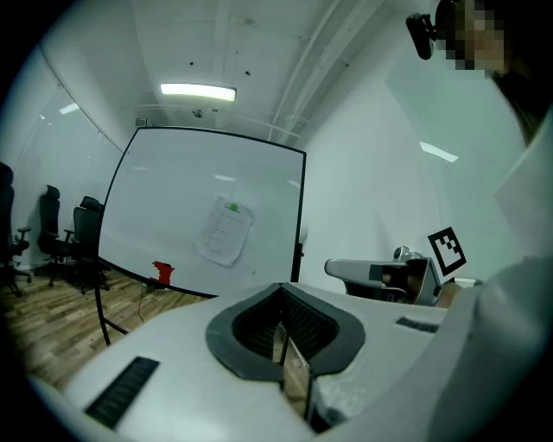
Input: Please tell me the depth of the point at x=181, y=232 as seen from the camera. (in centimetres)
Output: 54.3 centimetres
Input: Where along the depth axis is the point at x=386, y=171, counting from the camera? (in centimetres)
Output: 68.1 centimetres
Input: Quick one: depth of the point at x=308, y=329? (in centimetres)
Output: 7.0 centimetres
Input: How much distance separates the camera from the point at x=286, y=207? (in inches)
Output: 27.2 inches
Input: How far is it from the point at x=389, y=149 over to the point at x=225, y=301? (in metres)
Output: 1.119 metres
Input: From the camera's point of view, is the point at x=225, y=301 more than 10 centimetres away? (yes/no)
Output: No
